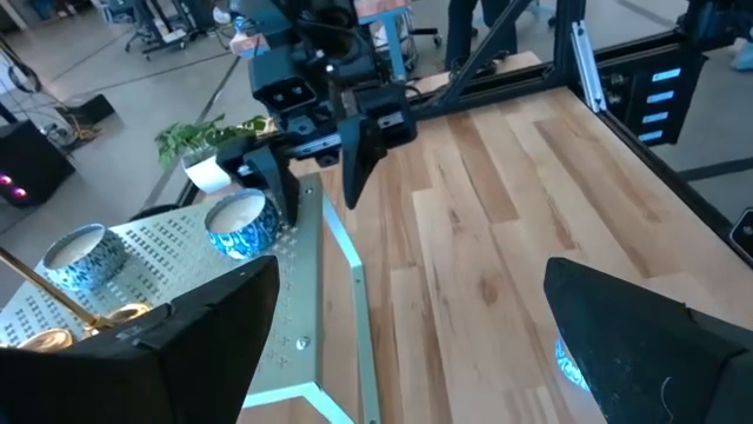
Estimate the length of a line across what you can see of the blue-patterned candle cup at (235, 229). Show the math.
True size ~ 5.8 cm
Endpoints: (214, 244), (273, 205)
Size in pixels = sqrt((273 - 214)**2 + (244 - 205)**2) = 71 px
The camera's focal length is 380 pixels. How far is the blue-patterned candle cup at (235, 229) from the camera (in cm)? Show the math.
Depth = focal length * true size / size in pixels = 380 * 5.8 / 71 = 31.0 cm
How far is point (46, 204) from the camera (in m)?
2.876
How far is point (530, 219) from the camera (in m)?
0.491
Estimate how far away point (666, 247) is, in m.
0.411
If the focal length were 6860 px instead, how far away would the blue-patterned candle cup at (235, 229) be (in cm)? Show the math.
Depth = focal length * true size / size in pixels = 6860 * 5.8 / 71 = 560.4 cm
